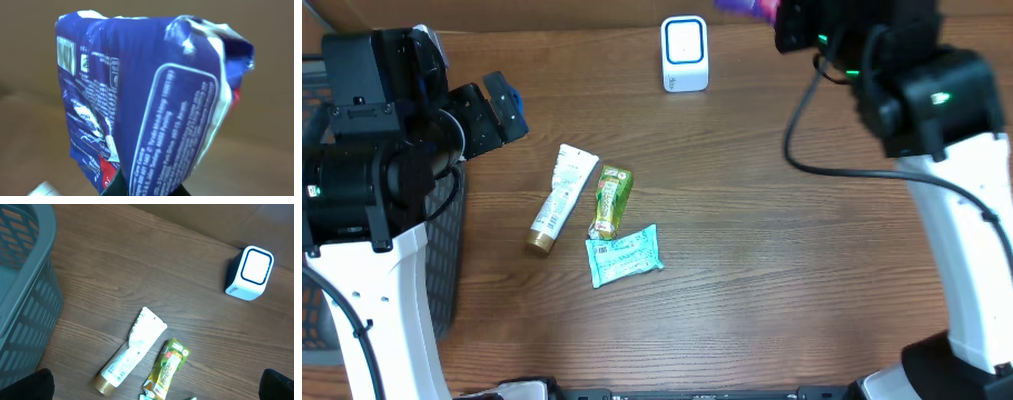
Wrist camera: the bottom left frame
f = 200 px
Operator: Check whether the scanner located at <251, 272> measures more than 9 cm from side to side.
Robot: Yes.
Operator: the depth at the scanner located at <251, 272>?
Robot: From the lens, the scanner located at <251, 272> is about 51.0 cm away.
